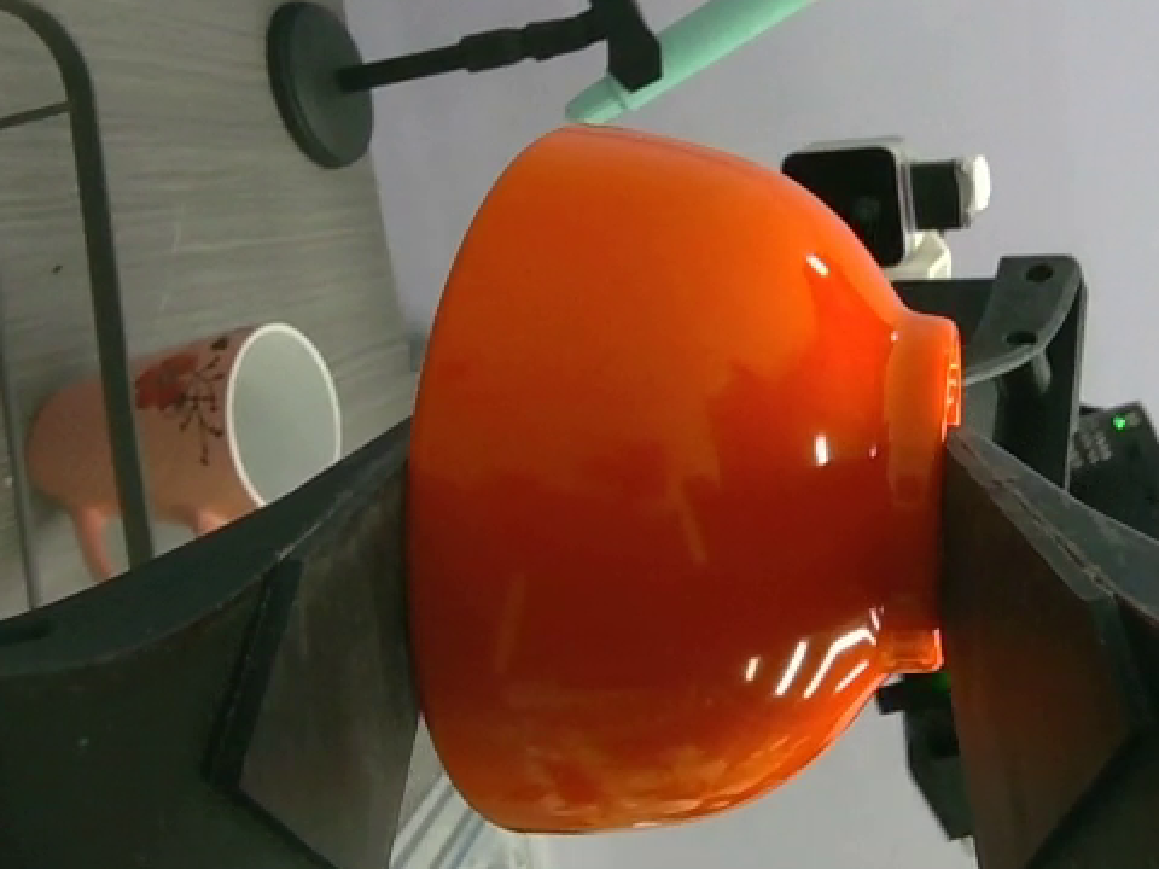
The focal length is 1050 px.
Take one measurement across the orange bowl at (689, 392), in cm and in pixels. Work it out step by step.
Real size ≈ 8.7 cm
Opposite edges: (652, 823), (706, 151)
Size in pixels = sqrt((706 - 652)^2 + (823 - 151)^2) = 674 px
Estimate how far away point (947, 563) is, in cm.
12.8
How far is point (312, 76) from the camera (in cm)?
66.8
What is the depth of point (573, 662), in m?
0.119
